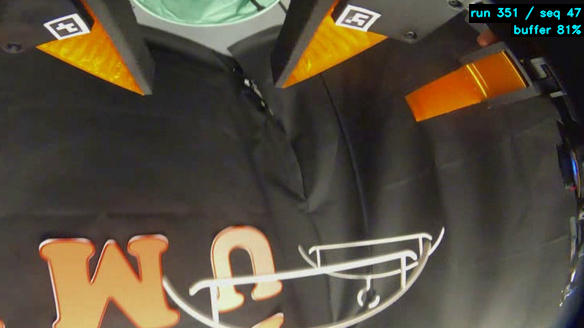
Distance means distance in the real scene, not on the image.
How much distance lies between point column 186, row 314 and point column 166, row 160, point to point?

About 22.0 inches

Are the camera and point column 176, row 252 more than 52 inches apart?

No

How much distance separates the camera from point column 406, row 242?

About 35.9 inches

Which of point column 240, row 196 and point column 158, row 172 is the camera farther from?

Point column 240, row 196

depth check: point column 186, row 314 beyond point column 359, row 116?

No

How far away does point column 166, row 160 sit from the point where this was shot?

About 28.5 inches

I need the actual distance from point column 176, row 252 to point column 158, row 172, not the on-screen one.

About 11.1 inches

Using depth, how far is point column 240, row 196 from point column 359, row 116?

About 25.7 inches

